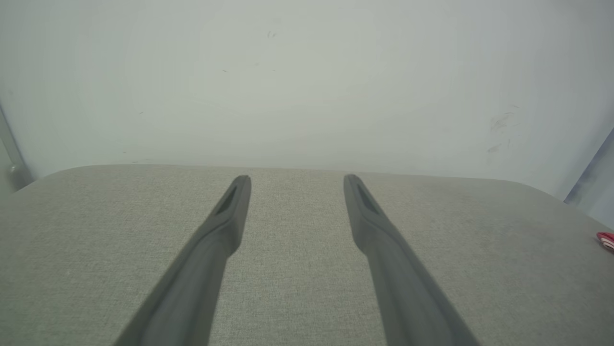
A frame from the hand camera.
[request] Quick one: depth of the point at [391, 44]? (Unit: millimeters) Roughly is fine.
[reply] The distance between the lens and the point at [391, 44] is 593 mm.
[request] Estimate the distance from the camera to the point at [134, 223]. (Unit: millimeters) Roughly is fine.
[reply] The point at [134, 223] appears at a camera distance of 292 mm.
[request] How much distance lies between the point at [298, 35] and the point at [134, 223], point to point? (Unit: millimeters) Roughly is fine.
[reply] The estimated distance from the point at [134, 223] to the point at [298, 35] is 502 mm.
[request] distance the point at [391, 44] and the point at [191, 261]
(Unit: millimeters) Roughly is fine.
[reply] A string stretched from the point at [391, 44] to the point at [191, 261] would measure 667 mm.
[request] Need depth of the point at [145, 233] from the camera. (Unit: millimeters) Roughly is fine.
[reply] Measured from the camera, the point at [145, 233] is 278 mm away.
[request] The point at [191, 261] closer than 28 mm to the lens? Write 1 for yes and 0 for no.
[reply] 0
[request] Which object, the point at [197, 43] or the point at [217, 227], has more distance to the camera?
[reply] Of the point at [197, 43] and the point at [217, 227], the more remote from the camera is the point at [197, 43].
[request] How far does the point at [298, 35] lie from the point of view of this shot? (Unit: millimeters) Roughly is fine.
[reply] In camera coordinates, the point at [298, 35] has a depth of 556 mm.
